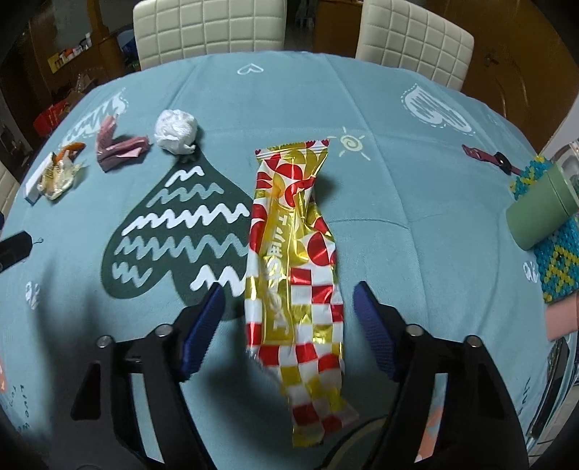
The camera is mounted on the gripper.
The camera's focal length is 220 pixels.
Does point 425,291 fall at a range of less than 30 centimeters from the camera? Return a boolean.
True

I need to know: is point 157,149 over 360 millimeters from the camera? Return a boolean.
False

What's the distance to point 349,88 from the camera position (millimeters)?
Around 271 millimeters

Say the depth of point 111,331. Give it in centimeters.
Around 11.4 centimeters

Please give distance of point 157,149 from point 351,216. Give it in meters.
Around 0.204 meters

